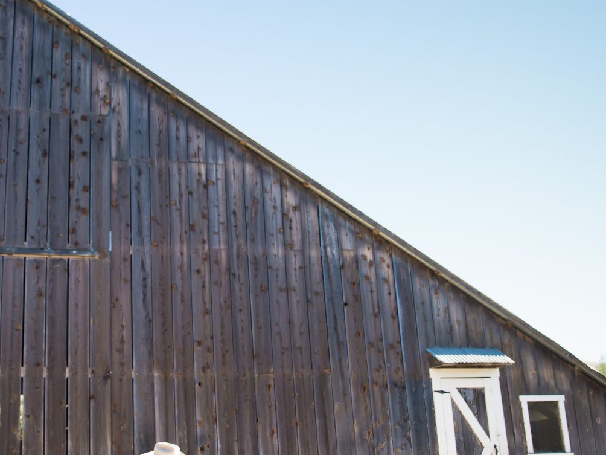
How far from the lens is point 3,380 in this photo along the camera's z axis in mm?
8930

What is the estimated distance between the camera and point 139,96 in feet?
35.4

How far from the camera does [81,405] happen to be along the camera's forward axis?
9.18 m

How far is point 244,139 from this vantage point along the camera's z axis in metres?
11.0

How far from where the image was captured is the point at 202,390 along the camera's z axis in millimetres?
9828

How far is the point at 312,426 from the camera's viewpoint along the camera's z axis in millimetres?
10294

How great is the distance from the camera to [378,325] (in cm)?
1108

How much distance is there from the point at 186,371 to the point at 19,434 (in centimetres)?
232

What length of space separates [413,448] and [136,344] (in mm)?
4200

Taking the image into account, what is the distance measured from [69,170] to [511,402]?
730 cm

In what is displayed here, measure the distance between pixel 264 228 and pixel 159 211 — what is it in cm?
160

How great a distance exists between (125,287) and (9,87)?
11.0ft

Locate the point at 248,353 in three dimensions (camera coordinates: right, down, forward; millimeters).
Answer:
(-766, 1751, 10237)

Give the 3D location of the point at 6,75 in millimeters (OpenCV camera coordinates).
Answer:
(-4264, -2198, 10137)

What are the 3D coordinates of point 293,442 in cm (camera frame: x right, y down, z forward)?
(-15, 294, 1012)

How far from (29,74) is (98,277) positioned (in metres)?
3.20

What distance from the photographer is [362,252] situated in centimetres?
1136

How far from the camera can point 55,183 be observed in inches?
391

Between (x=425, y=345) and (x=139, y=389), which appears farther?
(x=425, y=345)
